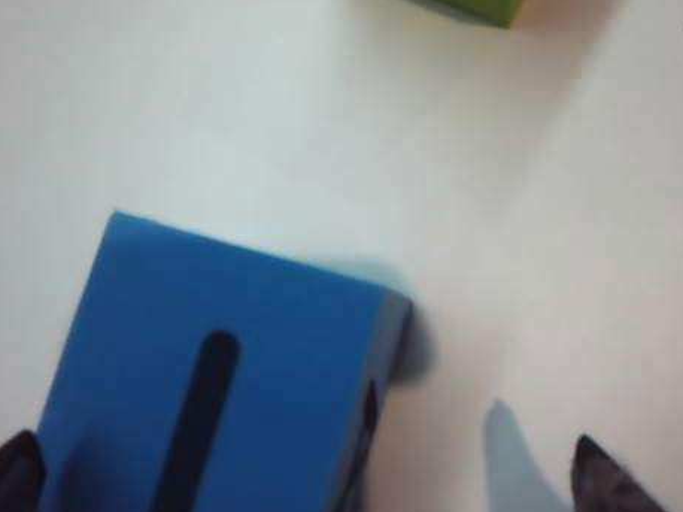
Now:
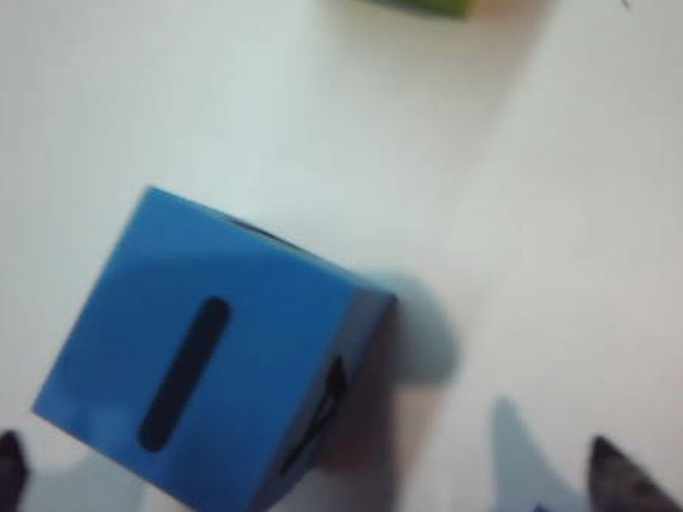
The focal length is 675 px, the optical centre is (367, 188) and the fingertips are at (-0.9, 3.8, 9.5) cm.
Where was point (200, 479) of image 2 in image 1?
out of view
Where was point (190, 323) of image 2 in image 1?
[193, 367]
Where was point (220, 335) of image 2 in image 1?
[230, 378]
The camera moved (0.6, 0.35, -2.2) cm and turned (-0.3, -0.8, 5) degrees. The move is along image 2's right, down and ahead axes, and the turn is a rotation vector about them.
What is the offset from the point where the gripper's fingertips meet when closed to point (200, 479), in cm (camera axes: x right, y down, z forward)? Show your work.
In image 1: out of view, so can't triangulate
Depth by eye ~ 12.6 cm
Right of the camera = (x - centre x) * depth / focal length = (200 - 367) * 12.6 / 675 = -3.1 cm
Down from the camera = (y - centre y) * depth / focal length = (479 - 188) * 12.6 / 675 = 5.4 cm
From the fingertips = (right, down, depth) - fingertips = (-3.1, 5.4, 12.6) - (-0.9, 3.8, 9.5) = (-2.2, 1.6, 3.1) cm
Would the fingertips close on that exact spot? no
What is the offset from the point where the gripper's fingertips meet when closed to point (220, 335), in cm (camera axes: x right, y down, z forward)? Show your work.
In image 1: (230, 378)
Lens distortion: small
Without the rotation = (230, 378) rotated by (0.3, 0.8, -5) degrees = (257, 384)
Parallax in y = 384 - 335 = 49 px
Pixels from centre = 384 - 188 = 196 px
Depth = (focal length * move down - pixels from centre * move ahead) / parallax = (675 * 0.35 - 196 * (-2.2)) / 49 = (236.25 - (-431.2)) / 49 = 667.45 / 49 = 13.6 cm
Right of the camera = (x - centre x) * depth / focal length = (220 - 367) * 13.6 / 675 = -3.0 cm
Down from the camera = (y - centre y) * depth / focal length = (335 - 188) * 13.6 / 675 = 3.0 cm
From the fingertips = (right, down, depth) - fingertips = (-3.0, 3.0, 13.6) - (-0.9, 3.8, 9.5) = (-2.1, -0.8, 4.1) cm
Would the fingertips close on that exact spot? no
